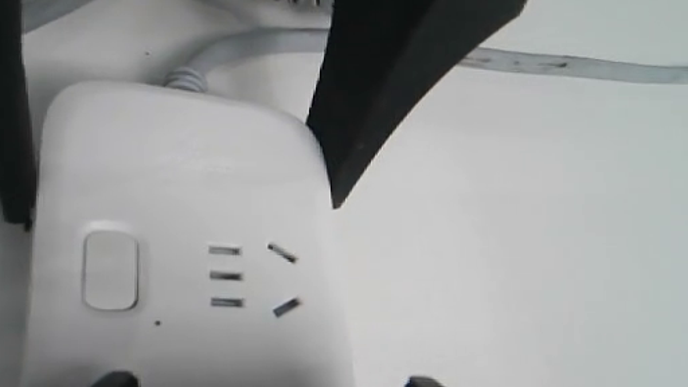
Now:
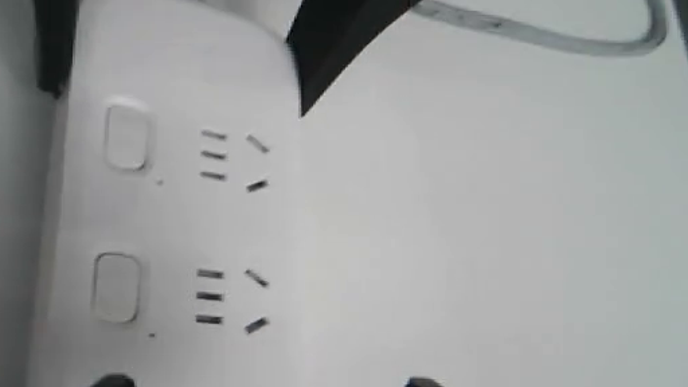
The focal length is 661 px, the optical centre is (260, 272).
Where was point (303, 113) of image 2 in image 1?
[336, 202]
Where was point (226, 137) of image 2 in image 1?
[240, 250]
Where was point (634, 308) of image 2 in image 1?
out of view
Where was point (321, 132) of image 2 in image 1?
[365, 219]
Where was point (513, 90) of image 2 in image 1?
[596, 137]
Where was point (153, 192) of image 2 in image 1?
[147, 338]
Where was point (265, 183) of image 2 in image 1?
[294, 303]
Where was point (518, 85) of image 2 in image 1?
[599, 130]
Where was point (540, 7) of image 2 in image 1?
[612, 38]
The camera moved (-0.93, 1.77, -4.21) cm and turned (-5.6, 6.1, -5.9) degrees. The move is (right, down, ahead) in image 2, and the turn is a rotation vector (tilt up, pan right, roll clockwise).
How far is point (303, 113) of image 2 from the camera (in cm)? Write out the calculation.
Match in image 1: (336, 202)
Lens distortion: small
Corrected for the turn = (336, 202) rotated by (5.6, -6.1, 5.9) degrees = (276, 141)
Parallax in y = 141 - 113 = 28 px
Pixels from centre = 141 - 272 = -131 px
Depth = (focal length * move down - pixels from centre * move ahead) / parallax = (661 * 1.77 - (-131) * (-4.21)) / 28 = (1169.97 - 551.51) / 28 = 618.46 / 28 = 22.1 cm
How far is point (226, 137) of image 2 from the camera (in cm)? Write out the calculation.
Match in image 1: (240, 250)
Lens distortion: small
Corrected for the turn = (240, 250) rotated by (5.6, -6.1, 5.9) degrees = (174, 179)
Parallax in x = 174 - 226 = -52 px
Pixels from centre = 174 - 260 = -86 px
Depth = (focal length * move right - pixels from centre * move ahead) / parallax = (661 * (-0.93) - (-86) * (-4.21)) / (-52) = (-614.73 - 362.06) / (-52) = -976.79 / (-52) = 18.8 cm
